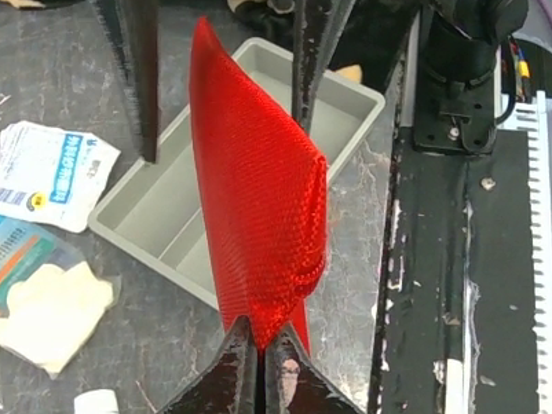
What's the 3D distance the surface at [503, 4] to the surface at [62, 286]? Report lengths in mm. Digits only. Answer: 394
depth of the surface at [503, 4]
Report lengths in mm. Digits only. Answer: 446
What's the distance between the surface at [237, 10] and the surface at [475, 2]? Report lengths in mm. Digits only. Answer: 250
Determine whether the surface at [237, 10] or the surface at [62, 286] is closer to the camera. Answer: surface at [62, 286]
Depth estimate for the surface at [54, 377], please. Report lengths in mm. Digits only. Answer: 431
